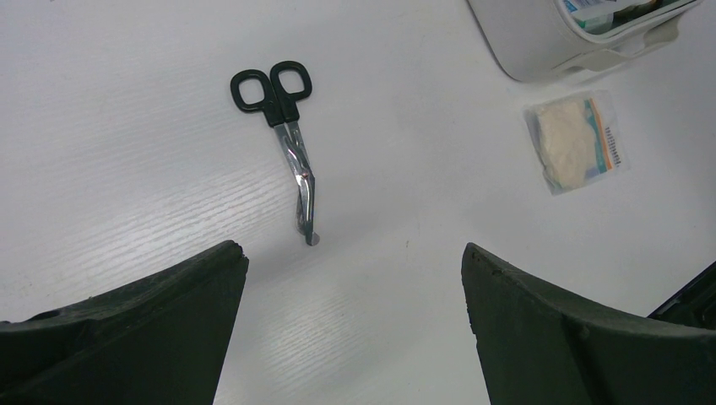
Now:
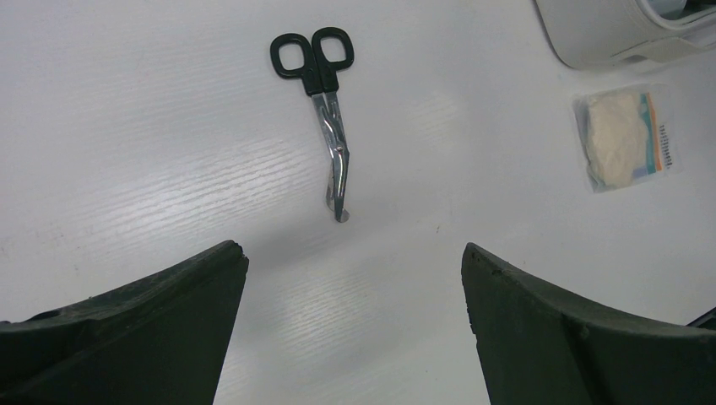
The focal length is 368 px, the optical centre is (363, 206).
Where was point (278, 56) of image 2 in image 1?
[238, 91]
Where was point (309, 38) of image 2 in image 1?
[267, 72]
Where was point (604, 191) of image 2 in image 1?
[562, 193]
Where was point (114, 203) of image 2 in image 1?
[84, 247]
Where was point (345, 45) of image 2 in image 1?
[303, 77]
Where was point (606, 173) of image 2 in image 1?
[561, 176]
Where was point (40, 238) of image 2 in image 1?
[7, 289]
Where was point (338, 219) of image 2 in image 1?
[308, 243]
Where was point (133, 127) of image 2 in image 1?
[99, 171]
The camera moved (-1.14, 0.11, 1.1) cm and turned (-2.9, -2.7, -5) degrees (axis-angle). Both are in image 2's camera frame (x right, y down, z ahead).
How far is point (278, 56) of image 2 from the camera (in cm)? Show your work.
Same point in image 1: (238, 91)
Lens distortion: small
With the camera's turn undone = (238, 91) rotated by (2.9, 2.7, 5) degrees = (266, 62)
Shift in x = 266 − 278 = -12 px
Pixels from centre = 266 − 363 = -97 px
Depth = (focal length × move right − pixels from centre × move ahead) / shift = (368 × (-1.14) − (-97) × 1.1) / (-12) = (-419.52 − (-106.7)) / (-12) = -312.82 / (-12) = 26.1 cm
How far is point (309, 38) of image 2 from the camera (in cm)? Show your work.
Same point in image 1: (267, 72)
Lens distortion: small
With the camera's turn undone = (267, 72) rotated by (2.9, 2.7, 5) degrees = (296, 45)
Shift in x = 296 − 309 = -13 px
Pixels from centre = 296 − 363 = -67 px
Depth = (focal length × move right − pixels from centre × move ahead) / shift = (368 × (-1.14) − (-67) × 1.1) / (-13) = (-419.52 − (-73.7)) / (-13) = -345.82 / (-13) = 26.6 cm
